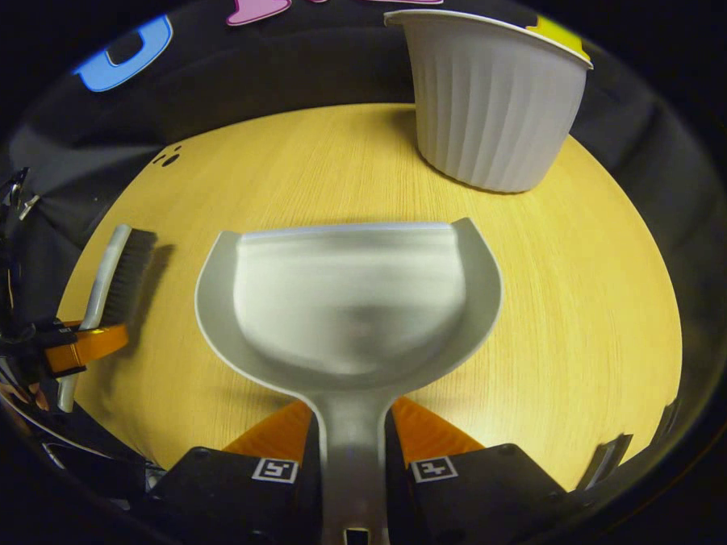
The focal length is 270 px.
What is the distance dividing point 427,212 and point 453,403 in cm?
17.1

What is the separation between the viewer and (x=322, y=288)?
16.9cm

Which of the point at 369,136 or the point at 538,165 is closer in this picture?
the point at 538,165

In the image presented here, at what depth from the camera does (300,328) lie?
15.6cm

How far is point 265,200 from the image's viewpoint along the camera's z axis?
9.21 inches

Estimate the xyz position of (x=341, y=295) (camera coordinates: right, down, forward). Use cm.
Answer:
(-1.4, 1.7, 16.6)

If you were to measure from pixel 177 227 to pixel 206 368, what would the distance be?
18.5 cm

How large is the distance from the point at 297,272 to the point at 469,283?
11.7 cm

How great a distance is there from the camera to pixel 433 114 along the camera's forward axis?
7.16 inches

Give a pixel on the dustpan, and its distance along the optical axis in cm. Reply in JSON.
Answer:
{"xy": [349, 309], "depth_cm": 16.1}

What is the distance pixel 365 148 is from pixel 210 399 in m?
0.32

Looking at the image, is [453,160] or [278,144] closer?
[453,160]

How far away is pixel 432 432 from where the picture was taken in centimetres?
8.7

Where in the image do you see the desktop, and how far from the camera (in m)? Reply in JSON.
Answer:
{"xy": [559, 309], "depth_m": 0.157}

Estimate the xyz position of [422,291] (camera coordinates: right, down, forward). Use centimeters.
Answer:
(3.8, 1.4, 16.3)

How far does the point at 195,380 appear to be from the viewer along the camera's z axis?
149 mm

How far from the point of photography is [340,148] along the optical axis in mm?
274

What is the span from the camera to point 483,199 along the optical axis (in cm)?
22.0

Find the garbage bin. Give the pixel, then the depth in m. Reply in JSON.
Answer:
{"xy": [490, 107], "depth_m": 0.138}

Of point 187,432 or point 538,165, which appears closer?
point 187,432
